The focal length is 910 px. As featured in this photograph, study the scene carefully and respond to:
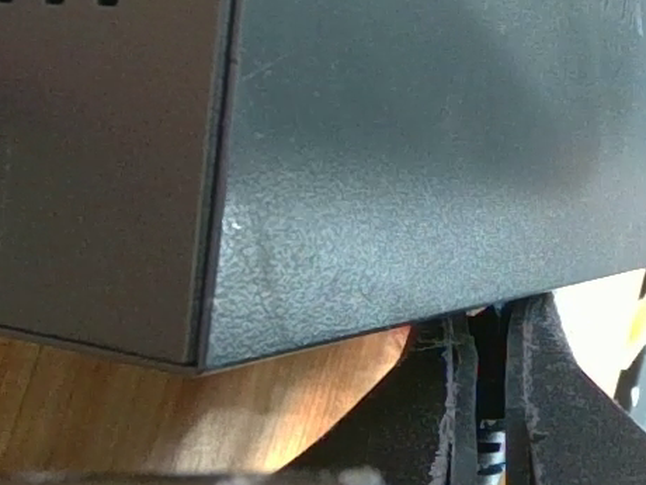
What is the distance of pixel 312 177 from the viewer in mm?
77

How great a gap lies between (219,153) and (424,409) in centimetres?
3.9

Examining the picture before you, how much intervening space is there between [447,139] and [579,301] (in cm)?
18.9

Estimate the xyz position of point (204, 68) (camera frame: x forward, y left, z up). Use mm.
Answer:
(67, 8, 13)

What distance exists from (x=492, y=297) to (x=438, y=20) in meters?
0.038

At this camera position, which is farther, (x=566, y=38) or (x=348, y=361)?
(x=348, y=361)

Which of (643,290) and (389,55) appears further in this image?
(643,290)

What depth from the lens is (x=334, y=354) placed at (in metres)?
0.151

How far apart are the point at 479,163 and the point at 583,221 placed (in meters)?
0.045

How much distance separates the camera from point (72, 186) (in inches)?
2.90

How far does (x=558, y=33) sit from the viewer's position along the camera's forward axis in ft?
0.406

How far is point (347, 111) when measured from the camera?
8.0 cm

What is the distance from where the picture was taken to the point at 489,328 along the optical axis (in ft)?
0.404

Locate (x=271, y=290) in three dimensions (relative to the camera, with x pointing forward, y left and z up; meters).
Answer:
(0.074, 0.004, -0.004)

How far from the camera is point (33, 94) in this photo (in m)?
0.075

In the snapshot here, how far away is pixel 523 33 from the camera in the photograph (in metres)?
0.112

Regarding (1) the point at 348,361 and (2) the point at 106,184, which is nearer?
(2) the point at 106,184

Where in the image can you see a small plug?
[490, 446]
